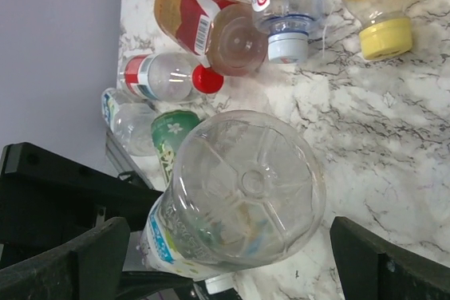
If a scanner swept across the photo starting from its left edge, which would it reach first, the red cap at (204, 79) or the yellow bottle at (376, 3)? the red cap
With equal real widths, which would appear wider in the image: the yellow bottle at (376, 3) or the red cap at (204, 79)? the yellow bottle
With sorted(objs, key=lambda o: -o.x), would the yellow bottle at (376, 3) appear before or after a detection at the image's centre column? before
